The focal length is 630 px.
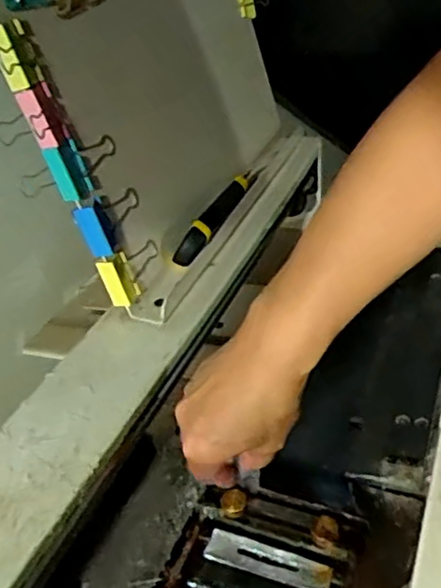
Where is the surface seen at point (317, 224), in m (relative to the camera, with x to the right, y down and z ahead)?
(0.054, -0.039, 0.349)

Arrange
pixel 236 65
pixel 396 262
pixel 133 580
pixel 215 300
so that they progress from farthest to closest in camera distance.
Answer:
1. pixel 236 65
2. pixel 215 300
3. pixel 133 580
4. pixel 396 262

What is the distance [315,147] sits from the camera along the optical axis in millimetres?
748

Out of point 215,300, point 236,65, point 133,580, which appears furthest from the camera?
point 236,65

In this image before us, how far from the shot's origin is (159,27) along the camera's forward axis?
561mm

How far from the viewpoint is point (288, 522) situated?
46.6cm

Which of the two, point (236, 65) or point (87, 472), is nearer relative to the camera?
point (87, 472)

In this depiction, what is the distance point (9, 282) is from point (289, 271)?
22.82 inches

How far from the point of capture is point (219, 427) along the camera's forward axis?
37.8 centimetres

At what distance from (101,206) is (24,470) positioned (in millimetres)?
197

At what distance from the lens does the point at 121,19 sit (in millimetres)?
511

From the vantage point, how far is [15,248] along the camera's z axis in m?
0.82

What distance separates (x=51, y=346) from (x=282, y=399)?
44.1 cm

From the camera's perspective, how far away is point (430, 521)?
328 mm

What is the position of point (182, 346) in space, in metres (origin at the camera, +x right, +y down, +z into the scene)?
(-0.028, 0.039, 0.476)

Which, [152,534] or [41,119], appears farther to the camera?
[152,534]

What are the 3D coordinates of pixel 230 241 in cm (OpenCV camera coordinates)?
(0.9, -4.9, 58.4)

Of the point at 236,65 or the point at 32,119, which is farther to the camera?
the point at 236,65

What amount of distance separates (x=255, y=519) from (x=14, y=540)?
0.18m

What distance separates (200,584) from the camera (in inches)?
16.67

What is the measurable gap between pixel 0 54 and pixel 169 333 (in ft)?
0.75

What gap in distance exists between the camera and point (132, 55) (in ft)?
1.82

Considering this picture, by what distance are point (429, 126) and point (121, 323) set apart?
0.953ft
